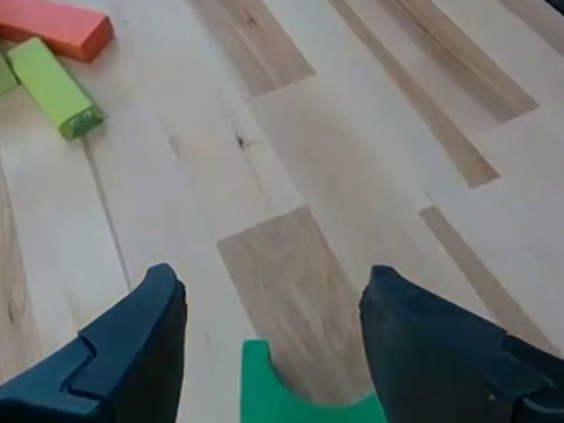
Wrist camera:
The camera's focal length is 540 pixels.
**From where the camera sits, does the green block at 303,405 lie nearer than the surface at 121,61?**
yes

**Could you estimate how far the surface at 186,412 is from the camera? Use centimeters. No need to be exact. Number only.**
21

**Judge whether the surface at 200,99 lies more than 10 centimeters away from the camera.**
yes

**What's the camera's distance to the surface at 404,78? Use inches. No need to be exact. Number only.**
12

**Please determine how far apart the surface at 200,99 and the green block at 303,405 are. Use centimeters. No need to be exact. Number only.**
18

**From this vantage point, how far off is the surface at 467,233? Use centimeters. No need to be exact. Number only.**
25

